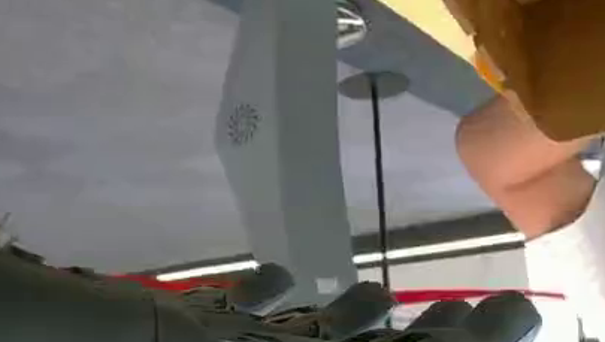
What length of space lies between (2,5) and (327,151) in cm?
112.4

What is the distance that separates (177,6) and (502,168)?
58.83 inches

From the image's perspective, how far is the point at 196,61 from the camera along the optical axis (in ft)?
7.458

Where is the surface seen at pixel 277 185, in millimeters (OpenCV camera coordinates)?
(-47, 29, 1263)

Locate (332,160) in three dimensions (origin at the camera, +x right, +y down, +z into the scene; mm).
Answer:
(67, -23, 1391)

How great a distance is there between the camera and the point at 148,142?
316.0cm

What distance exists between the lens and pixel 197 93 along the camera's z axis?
2560 mm

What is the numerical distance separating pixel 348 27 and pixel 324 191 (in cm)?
80.2

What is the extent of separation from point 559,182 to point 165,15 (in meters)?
1.563

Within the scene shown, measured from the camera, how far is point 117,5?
6.195 ft

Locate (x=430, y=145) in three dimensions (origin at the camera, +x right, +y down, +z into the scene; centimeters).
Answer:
(66.6, -13.2, 329.3)

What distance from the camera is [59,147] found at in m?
3.186

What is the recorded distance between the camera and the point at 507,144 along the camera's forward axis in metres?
0.576

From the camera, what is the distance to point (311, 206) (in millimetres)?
1304

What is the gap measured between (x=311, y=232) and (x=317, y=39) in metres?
0.436

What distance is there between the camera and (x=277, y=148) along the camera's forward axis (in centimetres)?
127.5

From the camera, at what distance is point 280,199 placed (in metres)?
1.252
